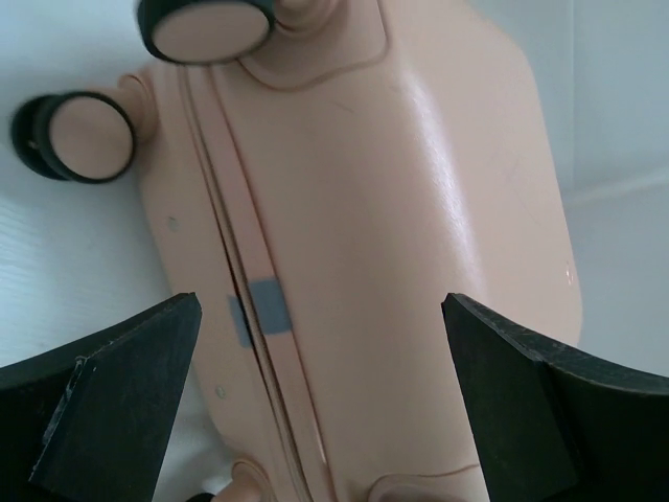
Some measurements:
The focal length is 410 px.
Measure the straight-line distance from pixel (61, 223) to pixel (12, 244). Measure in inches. 1.2 inches
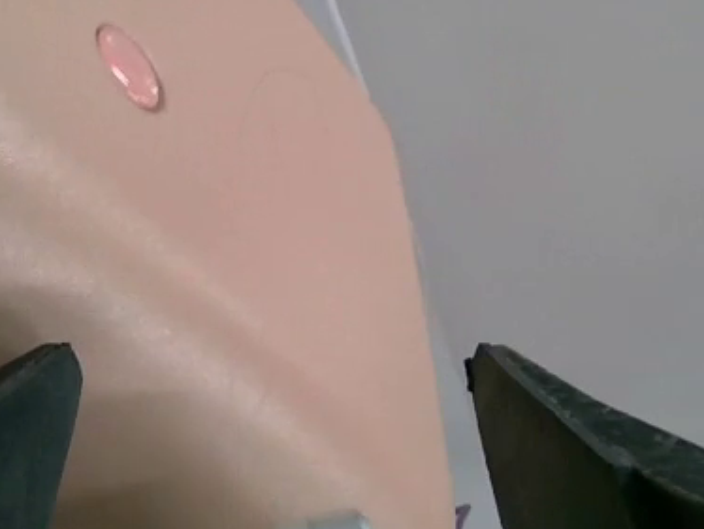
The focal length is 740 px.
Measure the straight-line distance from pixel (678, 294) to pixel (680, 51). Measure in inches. 9.8 inches
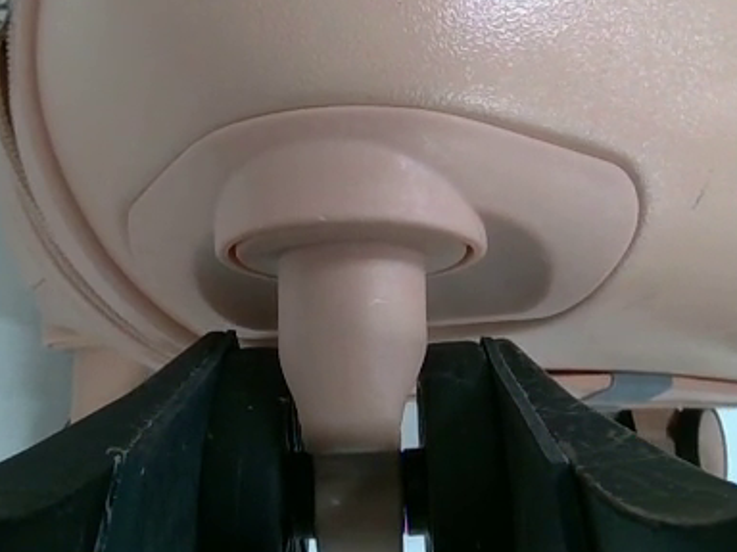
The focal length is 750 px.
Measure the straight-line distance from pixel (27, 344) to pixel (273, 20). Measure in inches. 8.4 inches
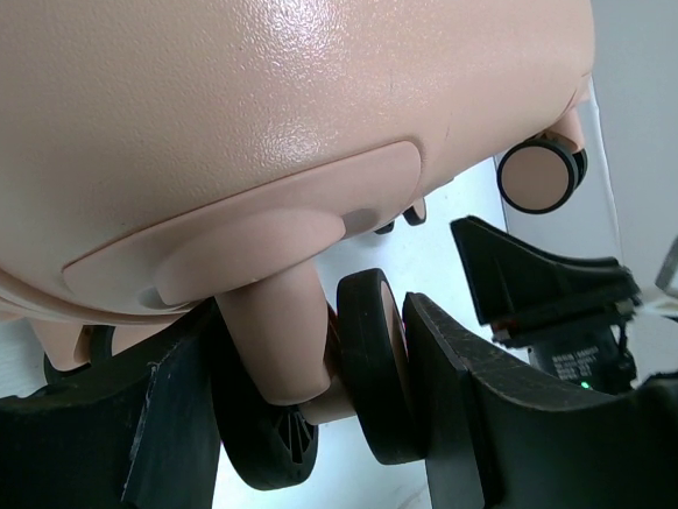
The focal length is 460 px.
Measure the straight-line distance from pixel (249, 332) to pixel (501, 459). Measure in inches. 2.5 inches
